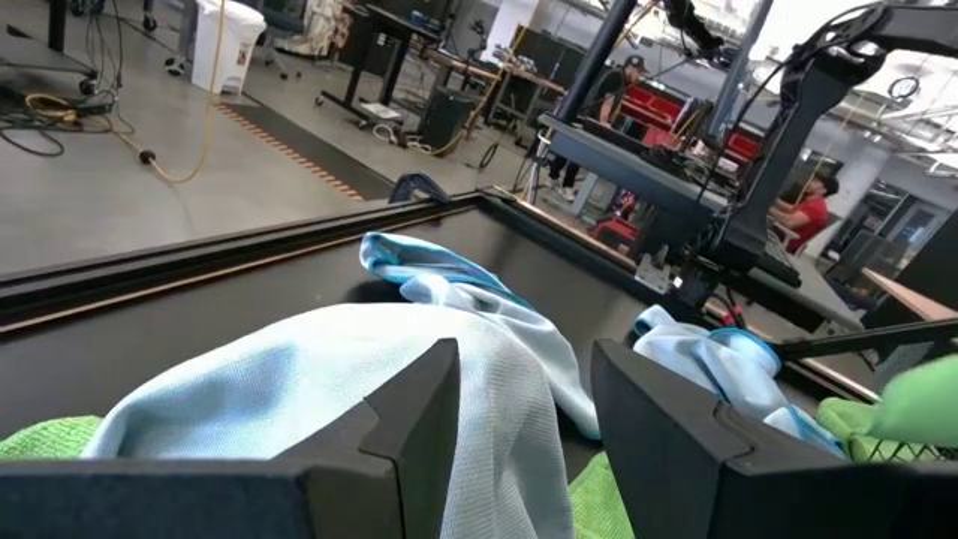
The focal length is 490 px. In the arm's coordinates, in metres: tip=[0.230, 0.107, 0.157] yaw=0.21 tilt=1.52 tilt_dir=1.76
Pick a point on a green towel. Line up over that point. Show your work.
Green towel: pixel (54, 439)
Going straight down, the gripper lands at: (456, 495)
Gap right in the image ≈ -0.140 m
Gap up in the image ≈ 0.057 m
Image right, in the arm's axes = (cos(yaw), sin(yaw)) = (cos(0.21), sin(0.21)) = (0.978, 0.208)
Image up, in the arm's axes = (-sin(yaw), cos(yaw)) = (-0.208, 0.978)
Move = gap right · image right + gap up · image up = -0.140 · (0.978, 0.208) + 0.057 · (-0.208, 0.978) = (-0.149, 0.027) m
Target = tip + move = (0.230, 0.107) + (-0.149, 0.027) = (0.081, 0.134) m
Distance to move = √((-0.149)² + 0.027²) = 0.151 m
Lined up already (within 0.02 m)? 0.151 ≥ 0.02, so no
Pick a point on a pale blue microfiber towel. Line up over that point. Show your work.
Pale blue microfiber towel: pixel (446, 282)
Going straight down, the gripper lands at: (456, 495)
Gap right in the image ≈ 0.001 m
Gap up in the image ≈ 0.276 m
Image right, in the arm's axes = (cos(yaw), sin(yaw)) = (cos(0.21), sin(0.21)) = (0.978, 0.208)
Image up, in the arm's axes = (-sin(yaw), cos(yaw)) = (-0.208, 0.978)
Move = gap right · image right + gap up · image up = 0.001 · (0.978, 0.208) + 0.276 · (-0.208, 0.978) = (-0.056, 0.270) m
Target = tip + move = (0.230, 0.107) + (-0.056, 0.270) = (0.174, 0.377) m
Distance to move = √((-0.056)² + 0.270²) = 0.276 m
Lined up already (within 0.02 m)? 0.276 ≥ 0.02, so no
